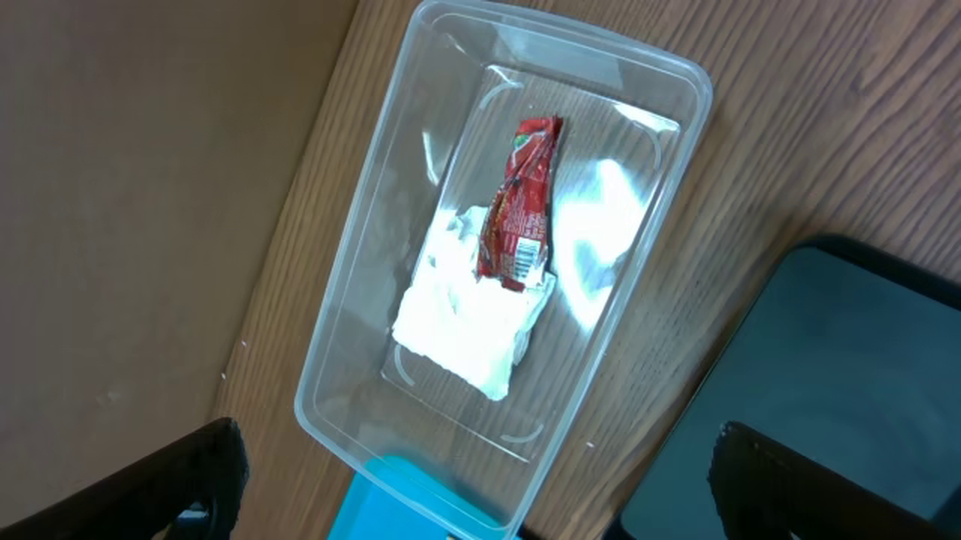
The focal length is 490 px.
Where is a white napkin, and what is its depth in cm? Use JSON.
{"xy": [466, 320], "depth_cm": 40.3}
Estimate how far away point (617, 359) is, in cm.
36.8
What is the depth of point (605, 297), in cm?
36.7
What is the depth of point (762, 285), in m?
0.327
